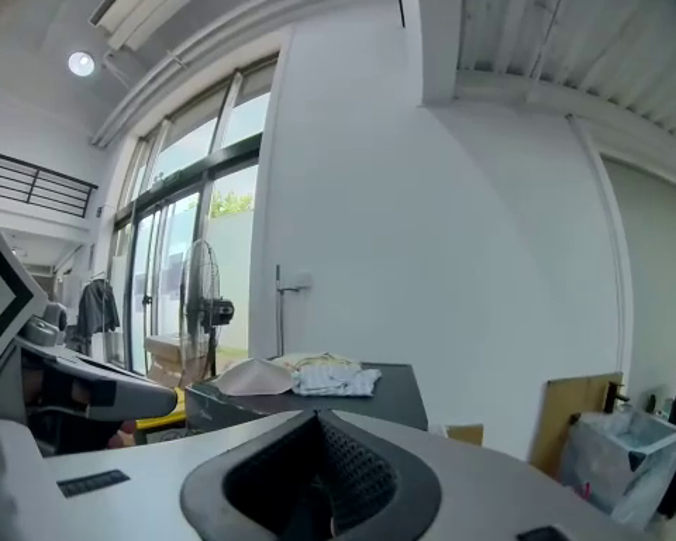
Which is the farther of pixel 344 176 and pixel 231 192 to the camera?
pixel 231 192

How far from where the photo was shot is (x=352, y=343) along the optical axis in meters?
1.068

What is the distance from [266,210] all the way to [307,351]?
0.926 meters

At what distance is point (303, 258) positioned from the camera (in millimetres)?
1222

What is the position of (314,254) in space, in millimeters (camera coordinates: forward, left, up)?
(1208, 131, 93)

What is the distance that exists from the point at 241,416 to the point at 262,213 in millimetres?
1232

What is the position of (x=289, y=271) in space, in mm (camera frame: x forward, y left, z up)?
(1228, 283, -1)

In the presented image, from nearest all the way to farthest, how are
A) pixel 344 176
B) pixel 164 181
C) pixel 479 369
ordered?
1. pixel 479 369
2. pixel 344 176
3. pixel 164 181

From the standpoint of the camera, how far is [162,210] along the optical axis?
2.150 m

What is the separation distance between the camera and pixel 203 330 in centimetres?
100.4

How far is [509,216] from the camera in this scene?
0.992 m

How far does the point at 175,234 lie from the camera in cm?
202.3

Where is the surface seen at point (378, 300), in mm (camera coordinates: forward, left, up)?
(1077, -207, -153)

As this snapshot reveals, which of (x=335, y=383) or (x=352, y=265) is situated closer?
(x=335, y=383)

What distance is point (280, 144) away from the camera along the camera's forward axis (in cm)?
142.9

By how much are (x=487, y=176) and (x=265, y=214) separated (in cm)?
134.8

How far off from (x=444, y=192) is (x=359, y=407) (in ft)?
3.735

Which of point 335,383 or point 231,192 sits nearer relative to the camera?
point 335,383

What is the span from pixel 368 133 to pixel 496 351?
4.726ft

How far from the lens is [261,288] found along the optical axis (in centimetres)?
124.8

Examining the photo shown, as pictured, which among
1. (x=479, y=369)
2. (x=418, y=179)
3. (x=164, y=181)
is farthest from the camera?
(x=164, y=181)

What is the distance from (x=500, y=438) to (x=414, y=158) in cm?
162.5

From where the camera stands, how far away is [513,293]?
918mm
